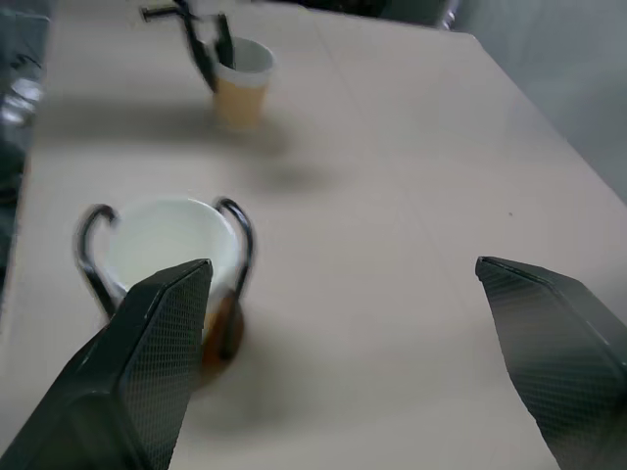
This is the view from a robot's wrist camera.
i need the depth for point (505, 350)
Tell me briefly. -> Maybe 8.8 cm.
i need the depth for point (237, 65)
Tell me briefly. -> Maybe 43.7 cm.
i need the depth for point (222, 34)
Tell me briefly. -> Maybe 38.3 cm.
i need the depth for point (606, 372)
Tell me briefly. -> Maybe 6.1 cm.
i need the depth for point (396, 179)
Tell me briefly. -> Maybe 48.6 cm.
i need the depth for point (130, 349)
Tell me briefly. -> Maybe 6.2 cm.
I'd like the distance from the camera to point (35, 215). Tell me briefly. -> 33.9 cm from the camera.
